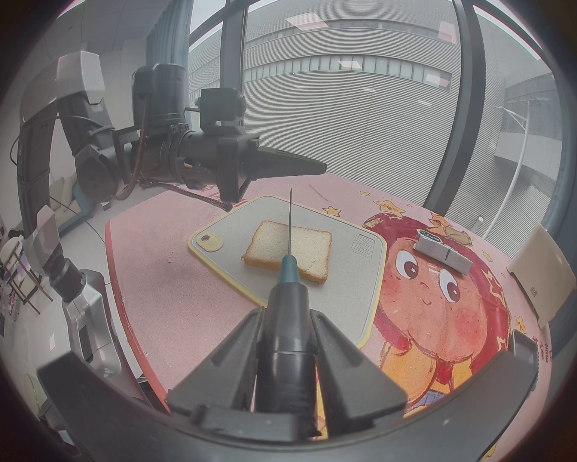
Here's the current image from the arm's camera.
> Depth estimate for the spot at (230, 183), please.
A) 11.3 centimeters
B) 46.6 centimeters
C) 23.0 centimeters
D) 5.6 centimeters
A
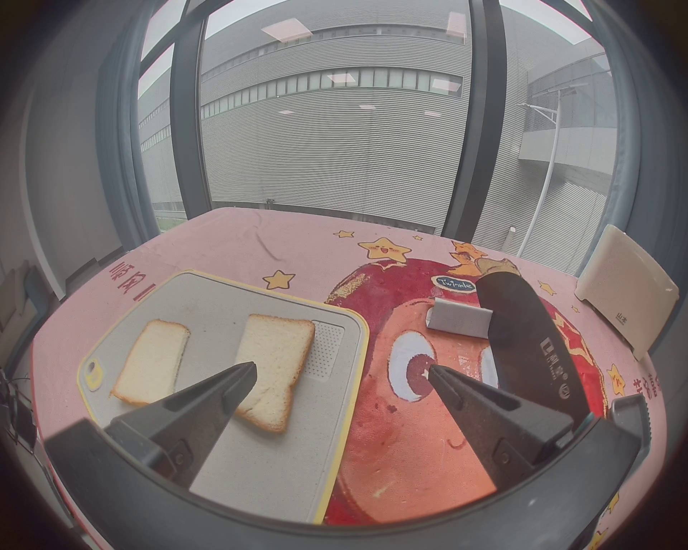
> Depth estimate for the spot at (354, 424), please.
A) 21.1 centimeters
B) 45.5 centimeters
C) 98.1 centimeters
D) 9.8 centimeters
D
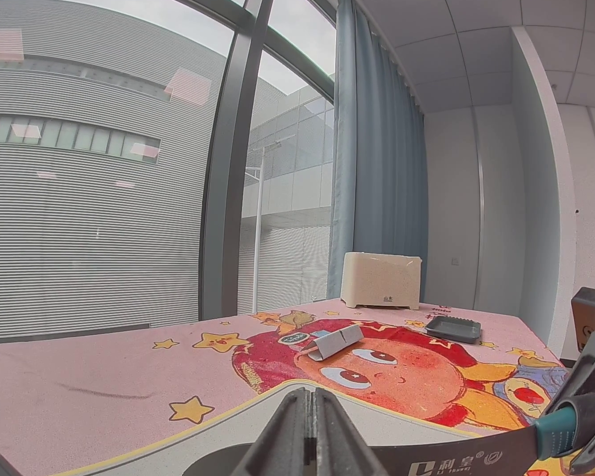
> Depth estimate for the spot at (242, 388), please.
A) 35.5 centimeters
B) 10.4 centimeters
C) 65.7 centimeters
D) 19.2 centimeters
D
